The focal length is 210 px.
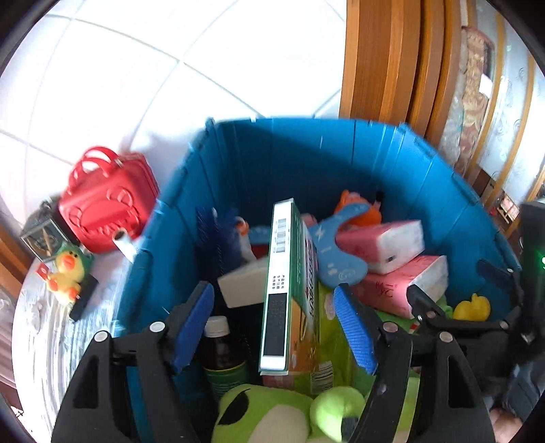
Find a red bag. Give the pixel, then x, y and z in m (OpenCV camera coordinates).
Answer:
(105, 198), at (-0.394, -0.077, 0.376)

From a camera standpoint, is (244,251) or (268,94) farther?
(268,94)

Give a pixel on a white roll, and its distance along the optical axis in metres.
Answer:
(124, 243), 0.424 metres

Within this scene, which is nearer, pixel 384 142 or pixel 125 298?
pixel 125 298

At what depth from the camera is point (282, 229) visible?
16.9 centimetres

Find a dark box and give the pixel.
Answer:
(41, 232)

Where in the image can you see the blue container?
[306, 159]

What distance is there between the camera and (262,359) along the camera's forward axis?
0.112 meters

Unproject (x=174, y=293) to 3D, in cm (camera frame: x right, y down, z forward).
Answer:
(-8.4, 5.4, 16.1)

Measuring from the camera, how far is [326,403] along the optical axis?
10.3 centimetres

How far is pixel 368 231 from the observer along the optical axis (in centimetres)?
25.6

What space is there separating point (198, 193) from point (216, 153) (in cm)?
11.8

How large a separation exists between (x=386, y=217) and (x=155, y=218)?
43.4 cm

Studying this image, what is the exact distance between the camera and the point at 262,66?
0.428 metres

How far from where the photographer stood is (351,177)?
0.424 m

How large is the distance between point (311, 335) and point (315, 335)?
0.046 feet

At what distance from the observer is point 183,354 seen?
6.9cm

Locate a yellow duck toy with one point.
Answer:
(68,269)

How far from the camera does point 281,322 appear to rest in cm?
12.3

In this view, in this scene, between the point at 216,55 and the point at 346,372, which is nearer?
the point at 346,372

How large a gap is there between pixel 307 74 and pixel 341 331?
24.25 inches

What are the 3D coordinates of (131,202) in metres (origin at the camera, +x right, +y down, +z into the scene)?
(-0.334, -0.066, 0.414)
